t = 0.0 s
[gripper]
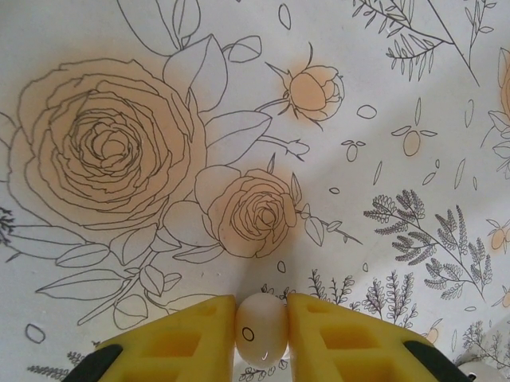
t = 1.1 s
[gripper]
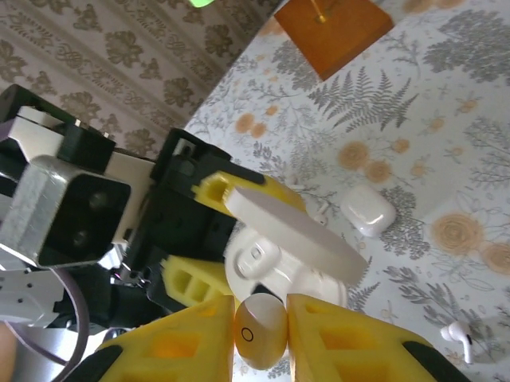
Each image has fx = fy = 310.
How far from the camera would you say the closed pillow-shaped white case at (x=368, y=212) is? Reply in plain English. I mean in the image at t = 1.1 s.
It's roughly 33.6 cm from the lens.
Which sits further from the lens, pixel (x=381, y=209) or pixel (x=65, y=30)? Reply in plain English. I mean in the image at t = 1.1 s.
The more distant is pixel (x=65, y=30).
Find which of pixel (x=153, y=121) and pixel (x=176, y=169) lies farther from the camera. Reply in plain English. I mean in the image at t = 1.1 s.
Pixel (x=153, y=121) is further away.
